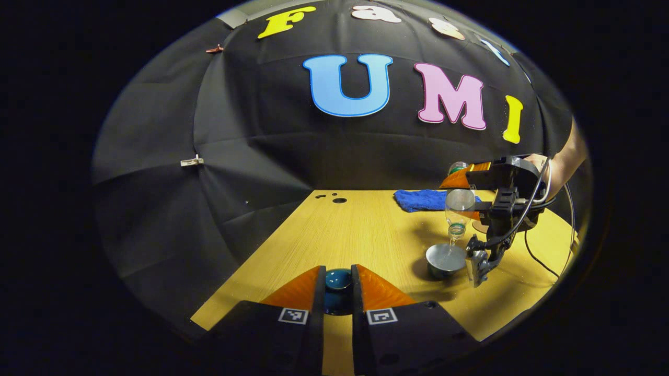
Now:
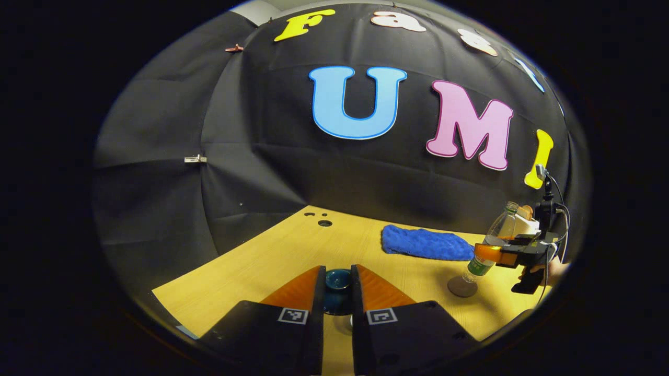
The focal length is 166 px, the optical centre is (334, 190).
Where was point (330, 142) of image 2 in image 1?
[332, 122]
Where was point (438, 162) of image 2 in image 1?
[429, 128]
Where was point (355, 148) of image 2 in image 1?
[356, 125]
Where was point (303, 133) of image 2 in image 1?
[304, 119]
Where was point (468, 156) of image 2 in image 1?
[453, 121]
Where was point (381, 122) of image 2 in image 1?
[378, 100]
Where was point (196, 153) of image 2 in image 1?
[192, 155]
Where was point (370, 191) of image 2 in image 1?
[375, 164]
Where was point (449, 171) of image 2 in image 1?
[440, 134]
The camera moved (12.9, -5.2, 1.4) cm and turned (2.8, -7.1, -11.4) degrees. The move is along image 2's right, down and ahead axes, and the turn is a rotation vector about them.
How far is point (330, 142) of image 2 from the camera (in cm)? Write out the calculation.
Match in image 1: (332, 122)
Lens distortion: too large to triangulate
Depth ≈ 56.5 cm
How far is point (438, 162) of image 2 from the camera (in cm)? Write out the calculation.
Match in image 1: (429, 128)
Lens distortion: too large to triangulate
Depth ≈ 48.2 cm
